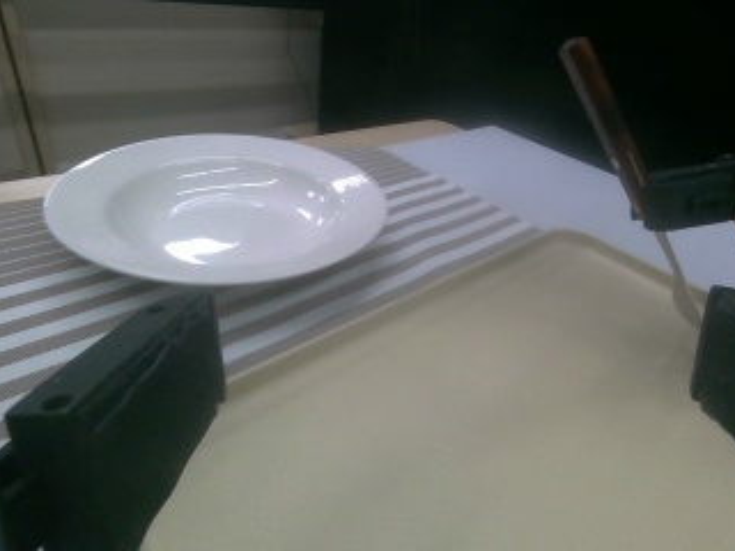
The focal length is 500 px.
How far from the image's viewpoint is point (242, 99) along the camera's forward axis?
162.1cm

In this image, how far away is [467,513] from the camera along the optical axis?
20.3cm

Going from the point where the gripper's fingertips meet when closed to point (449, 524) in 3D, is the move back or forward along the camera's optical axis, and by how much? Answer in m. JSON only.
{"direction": "forward", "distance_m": 0.086}

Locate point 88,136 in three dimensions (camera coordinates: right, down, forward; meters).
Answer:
(-0.745, -0.373, 1.393)

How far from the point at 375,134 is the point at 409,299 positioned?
398mm

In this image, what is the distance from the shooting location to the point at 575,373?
0.280m

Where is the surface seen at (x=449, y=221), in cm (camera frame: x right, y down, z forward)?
(7.1, -4.6, 42.5)

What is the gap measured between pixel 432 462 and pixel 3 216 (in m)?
0.327

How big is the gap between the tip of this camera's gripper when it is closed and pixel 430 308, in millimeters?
203

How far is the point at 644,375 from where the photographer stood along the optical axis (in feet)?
0.929

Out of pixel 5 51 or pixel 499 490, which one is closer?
pixel 499 490

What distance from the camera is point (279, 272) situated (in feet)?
0.928

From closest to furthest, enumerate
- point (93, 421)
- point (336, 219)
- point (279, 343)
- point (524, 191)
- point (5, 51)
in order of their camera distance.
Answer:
point (93, 421) → point (279, 343) → point (336, 219) → point (524, 191) → point (5, 51)

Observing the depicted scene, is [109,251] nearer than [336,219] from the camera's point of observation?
Yes

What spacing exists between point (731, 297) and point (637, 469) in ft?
0.620

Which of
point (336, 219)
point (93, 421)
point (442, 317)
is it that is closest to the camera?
point (93, 421)

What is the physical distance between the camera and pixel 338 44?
4.999ft

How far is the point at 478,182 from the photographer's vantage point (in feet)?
1.657

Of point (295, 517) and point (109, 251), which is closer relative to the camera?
point (295, 517)

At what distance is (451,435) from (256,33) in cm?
159.9

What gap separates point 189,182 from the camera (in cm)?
39.1

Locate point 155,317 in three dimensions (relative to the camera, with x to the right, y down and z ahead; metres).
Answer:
(-0.033, 0.007, 0.080)

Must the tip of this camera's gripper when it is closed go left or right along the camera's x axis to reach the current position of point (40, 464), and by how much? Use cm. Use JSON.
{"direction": "left", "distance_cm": 5.5}

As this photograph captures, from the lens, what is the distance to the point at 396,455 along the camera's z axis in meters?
0.223

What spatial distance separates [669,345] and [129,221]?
364 mm

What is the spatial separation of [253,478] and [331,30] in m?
1.552

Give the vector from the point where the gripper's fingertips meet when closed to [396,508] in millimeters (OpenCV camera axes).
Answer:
(-7, 87, 90)
